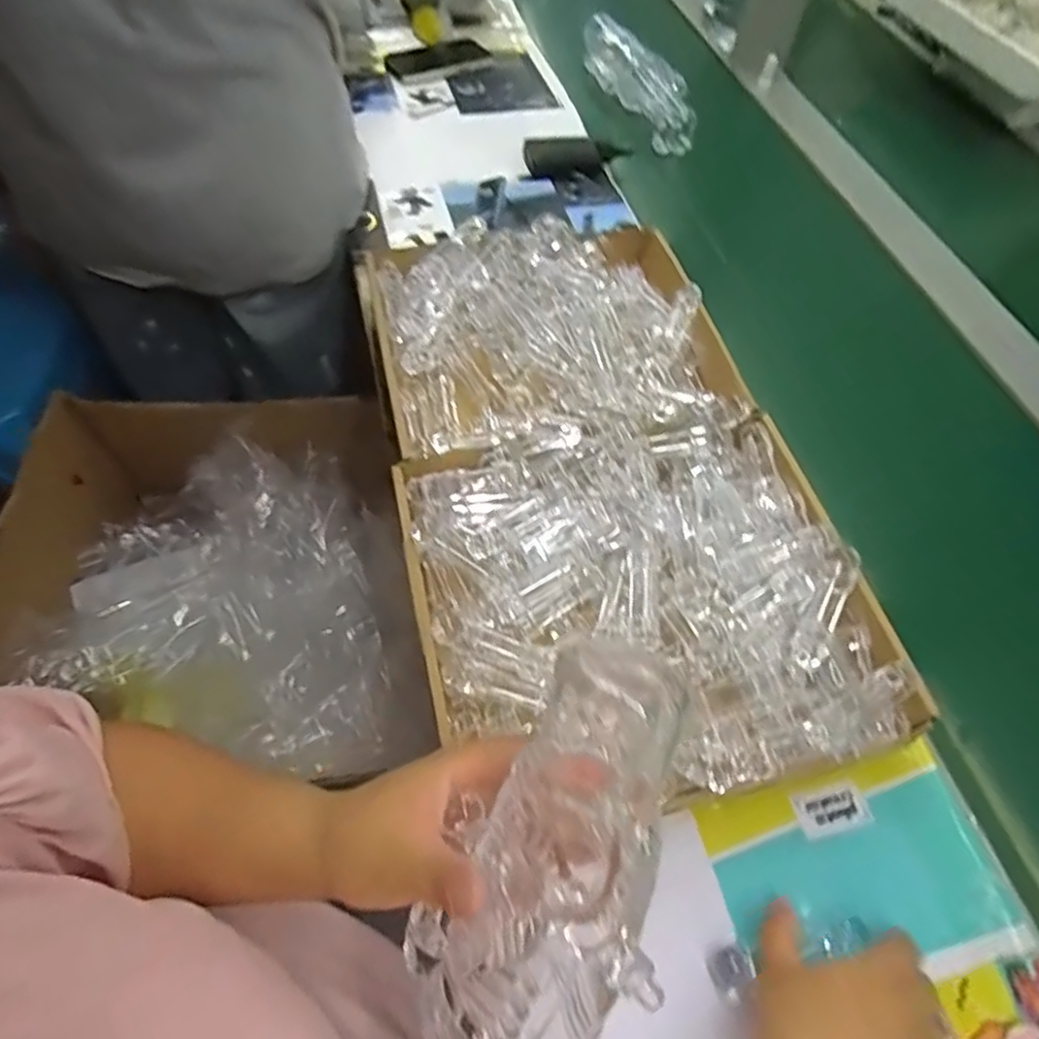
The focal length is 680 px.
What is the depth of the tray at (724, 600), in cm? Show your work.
Edges: (417, 628), (894, 631)
Actual size ~ 33.6 cm
Size in pixels = sqrt((894 - 417)**2 + (631 - 628)**2) = 477 px
Depth = focal length * actual size / size in pixels = 680 * 33.6 / 477 = 47.9 cm
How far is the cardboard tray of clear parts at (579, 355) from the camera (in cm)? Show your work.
Edges: (375, 370), (710, 317)
Actual size ~ 30.9 cm
Size in pixels = sqrt((710 - 375)**2 + (370 - 317)**2) = 339 px
Depth = focal length * actual size / size in pixels = 680 * 30.9 / 339 = 62.0 cm
